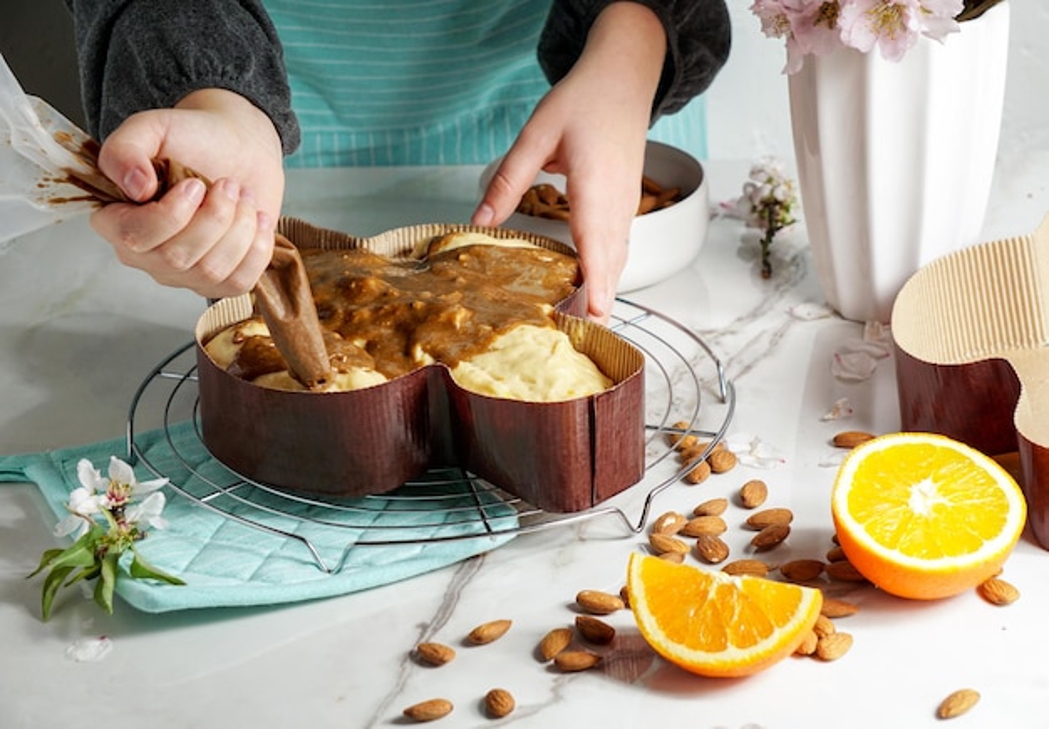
Range to the spot at <114, 391> in centimeters? A rough figure will do. Format: JSON
Answer: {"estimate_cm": 122}
Between the brown pleated paper mold at <428, 414> and the white bowl of almonds at <652, 223>, which is further from where the shot was taken? Format: JSON
Answer: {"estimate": "white bowl of almonds"}
What is the depth value of the wire cooling rack in centimeters? A rough figure will do. Format: JSON
Answer: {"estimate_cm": 110}
the depth at the green leaf at <108, 582> in centimeters? A rough figure will do. Format: JSON
Answer: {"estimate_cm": 101}
For the spot at <347, 260> and the spot at <322, 118>, which is farther from the camera? Format: JSON
Answer: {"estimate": "spot at <322, 118>"}
what depth is the spot at <954, 486> at
Answer in centimeters. A rough figure will do. Format: JSON
Answer: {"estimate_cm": 100}
